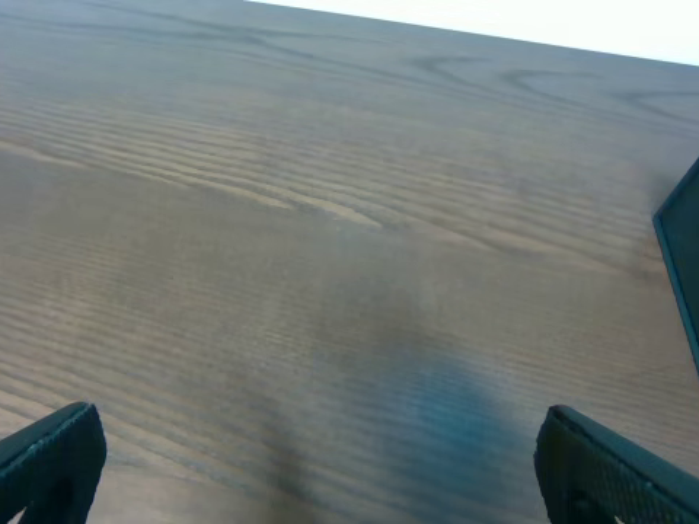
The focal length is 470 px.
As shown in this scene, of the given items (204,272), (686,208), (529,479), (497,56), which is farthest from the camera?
(497,56)

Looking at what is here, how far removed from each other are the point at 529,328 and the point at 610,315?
0.174ft

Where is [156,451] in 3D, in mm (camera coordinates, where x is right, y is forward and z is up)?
(-87, 206, -86)

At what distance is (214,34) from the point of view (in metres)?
0.498

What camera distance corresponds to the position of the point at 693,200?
1.009ft

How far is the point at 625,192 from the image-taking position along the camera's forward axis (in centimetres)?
36.8

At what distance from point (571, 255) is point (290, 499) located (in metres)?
0.232

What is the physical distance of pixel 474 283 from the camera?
0.293 meters

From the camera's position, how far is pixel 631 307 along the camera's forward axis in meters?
0.292

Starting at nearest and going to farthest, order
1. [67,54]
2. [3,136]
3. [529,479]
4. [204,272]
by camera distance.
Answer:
[529,479]
[204,272]
[3,136]
[67,54]

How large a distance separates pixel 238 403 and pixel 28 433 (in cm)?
15.7

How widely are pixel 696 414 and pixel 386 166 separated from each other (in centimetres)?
23.9

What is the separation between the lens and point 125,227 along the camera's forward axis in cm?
29.5

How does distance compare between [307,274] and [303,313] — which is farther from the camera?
[307,274]

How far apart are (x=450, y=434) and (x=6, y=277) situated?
26.0cm

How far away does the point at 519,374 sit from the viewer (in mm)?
253

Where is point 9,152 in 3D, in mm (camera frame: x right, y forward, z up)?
(-256, 336, 83)

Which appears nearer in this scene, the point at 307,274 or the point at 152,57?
the point at 307,274

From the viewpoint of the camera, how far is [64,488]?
0.261ft

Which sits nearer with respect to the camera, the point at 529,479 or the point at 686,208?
the point at 529,479

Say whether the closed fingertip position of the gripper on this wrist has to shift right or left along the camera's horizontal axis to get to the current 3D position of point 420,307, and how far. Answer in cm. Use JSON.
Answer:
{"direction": "right", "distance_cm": 4.8}

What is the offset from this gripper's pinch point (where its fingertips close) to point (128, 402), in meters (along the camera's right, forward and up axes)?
(-0.099, 0.125, -0.034)

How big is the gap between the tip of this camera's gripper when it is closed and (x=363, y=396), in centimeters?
14.5

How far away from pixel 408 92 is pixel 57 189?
30.8 centimetres

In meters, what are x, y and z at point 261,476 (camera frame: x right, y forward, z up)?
(-0.039, 0.205, -0.094)

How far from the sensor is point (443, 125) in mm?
411

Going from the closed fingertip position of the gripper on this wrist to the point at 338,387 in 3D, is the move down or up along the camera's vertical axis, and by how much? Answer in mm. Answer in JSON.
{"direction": "down", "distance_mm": 29}
